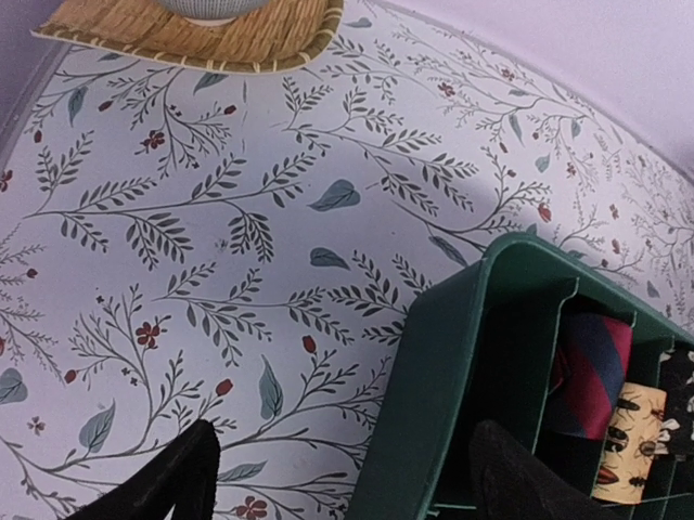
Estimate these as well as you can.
Quick one: how much further out is pixel x=474, y=21 than pixel x=124, y=328? In metres, please. Answer in a sentence.
Answer: Relative to pixel x=124, y=328, pixel x=474, y=21 is further back by 0.142 m.
How far away from the viewer does pixel x=620, y=311 sit? In metres, please. Answer in a sentence.
Answer: In this image, the depth of pixel x=620, y=311 is roughly 0.170 m.
camera to pixel x=504, y=249 distance pls
In metres, please. Answer in a sentence.
Answer: The distance between the lens and pixel x=504, y=249 is 0.142 m.
Checking: how far is pixel x=619, y=224 from pixel x=120, y=137? In metres, please. Answer in a sentence.
Answer: The distance of pixel x=619, y=224 from pixel x=120, y=137 is about 0.431 m.
Kindly provide the distance between pixel x=474, y=21 and pixel x=210, y=171. In metres, please. Answer in a sentence.
Answer: The vector from pixel x=474, y=21 to pixel x=210, y=171 has a length of 0.301 m.
Depth to pixel x=619, y=224, please. In metres, please. Answer in a sentence.
Answer: The distance between the camera and pixel x=619, y=224 comes out to 0.302 m.
